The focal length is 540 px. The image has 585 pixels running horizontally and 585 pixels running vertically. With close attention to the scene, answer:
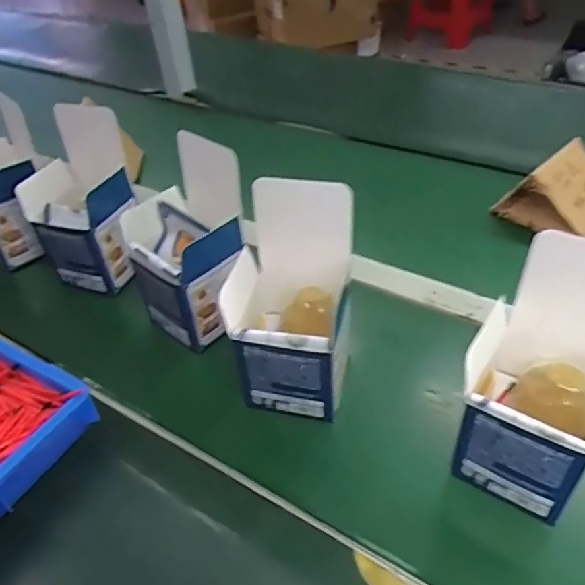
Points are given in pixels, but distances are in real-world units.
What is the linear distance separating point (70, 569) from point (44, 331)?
357 millimetres

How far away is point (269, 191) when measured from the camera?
0.414 metres

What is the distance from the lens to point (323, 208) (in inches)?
15.59

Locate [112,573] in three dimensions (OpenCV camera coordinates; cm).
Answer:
(-13.4, 20.8, 39.9)

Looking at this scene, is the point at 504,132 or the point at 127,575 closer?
the point at 127,575

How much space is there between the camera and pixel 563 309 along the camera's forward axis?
0.376m

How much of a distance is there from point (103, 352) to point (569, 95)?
861mm

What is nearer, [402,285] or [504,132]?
[402,285]

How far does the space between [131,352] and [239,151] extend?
53.5 cm

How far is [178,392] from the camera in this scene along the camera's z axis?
49.6cm

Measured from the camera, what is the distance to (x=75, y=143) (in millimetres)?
579

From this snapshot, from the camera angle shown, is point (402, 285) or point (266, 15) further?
point (266, 15)

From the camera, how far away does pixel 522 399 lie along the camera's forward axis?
1.252 feet

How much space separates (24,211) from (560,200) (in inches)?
24.08

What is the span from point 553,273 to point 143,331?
1.351 feet

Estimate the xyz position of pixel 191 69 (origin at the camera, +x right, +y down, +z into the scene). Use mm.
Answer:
(-190, -419, 1011)

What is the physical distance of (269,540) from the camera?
401 mm

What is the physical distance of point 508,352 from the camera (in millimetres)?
418

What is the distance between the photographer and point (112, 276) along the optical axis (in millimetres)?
604

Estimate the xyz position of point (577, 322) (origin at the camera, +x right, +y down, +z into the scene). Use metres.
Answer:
(0.199, 0.021, 0.374)

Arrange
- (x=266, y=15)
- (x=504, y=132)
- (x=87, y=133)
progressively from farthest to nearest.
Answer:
1. (x=266, y=15)
2. (x=504, y=132)
3. (x=87, y=133)

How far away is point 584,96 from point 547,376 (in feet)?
2.456

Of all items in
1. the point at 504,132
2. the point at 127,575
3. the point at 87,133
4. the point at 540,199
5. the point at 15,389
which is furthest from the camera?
the point at 504,132
